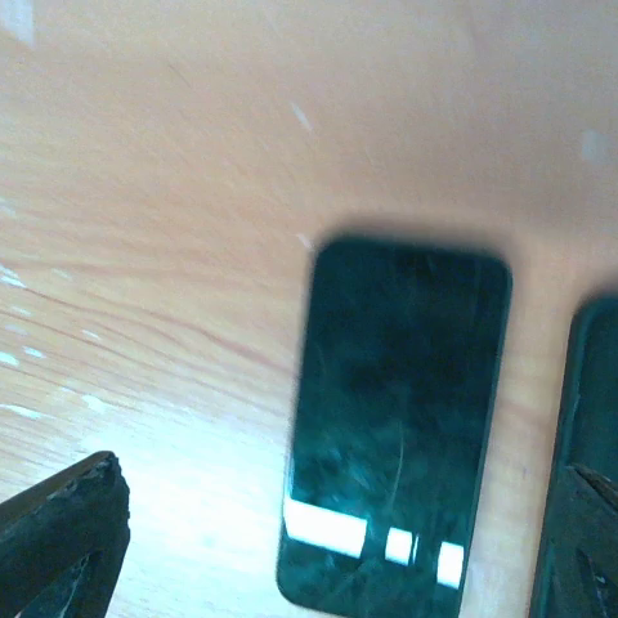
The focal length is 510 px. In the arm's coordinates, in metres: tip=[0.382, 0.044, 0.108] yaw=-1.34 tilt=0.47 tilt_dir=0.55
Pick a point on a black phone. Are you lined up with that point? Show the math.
Black phone: pixel (394, 424)
Spot straight below the gripper: (384, 382)
Gap right in the picture ≈ 0.004 m
Gap up in the picture ≈ -0.016 m
Picture right, in the arm's axes = (cos(yaw), sin(yaw)) = (cos(-1.34), sin(-1.34)) = (0.229, -0.973)
Picture up, in the arm's axes = (-sin(yaw), cos(yaw)) = (0.973, 0.229)
Move = gap right × picture right + gap up × picture up = 0.004 × (0.229, -0.973) + (-0.016) × (0.973, 0.229) = (-0.015, -0.008) m
Goal = tip + move = (0.382, 0.044) + (-0.015, -0.008) = (0.367, 0.036) m
Distance to move = √((-0.015)² + (-0.008)²) = 0.017 m
Lined up (within 0.02 m)? 0.017 < 0.02, so yes
